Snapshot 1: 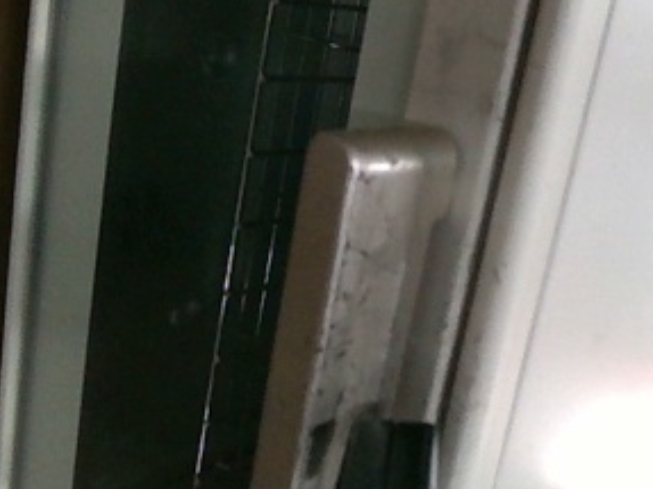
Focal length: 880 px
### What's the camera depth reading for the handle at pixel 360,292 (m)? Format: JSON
{"estimate_m": 0.153}

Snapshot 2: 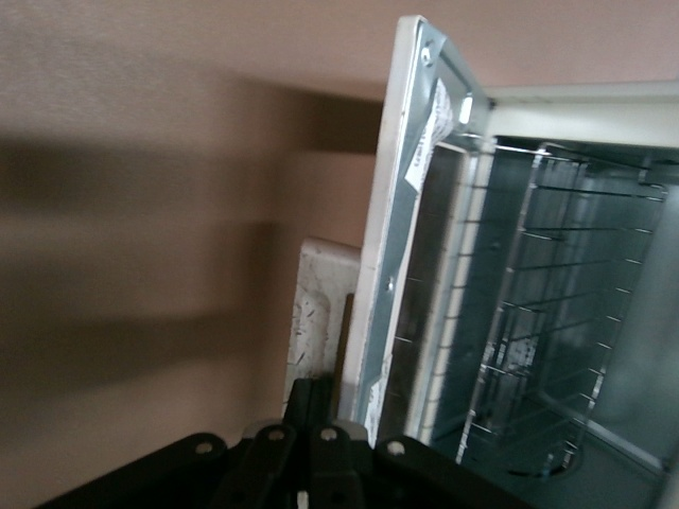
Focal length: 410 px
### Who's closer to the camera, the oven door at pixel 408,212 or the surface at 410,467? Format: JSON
{"estimate": "surface at 410,467"}

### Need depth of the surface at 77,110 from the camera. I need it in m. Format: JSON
{"estimate_m": 0.168}

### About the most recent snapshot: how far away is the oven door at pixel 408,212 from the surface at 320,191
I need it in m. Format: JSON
{"estimate_m": 0.119}

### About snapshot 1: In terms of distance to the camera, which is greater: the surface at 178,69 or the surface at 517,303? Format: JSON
{"estimate": "surface at 178,69"}

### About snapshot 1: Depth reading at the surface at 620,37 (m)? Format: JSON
{"estimate_m": 0.152}

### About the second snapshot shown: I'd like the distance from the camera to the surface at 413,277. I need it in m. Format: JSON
{"estimate_m": 0.305}

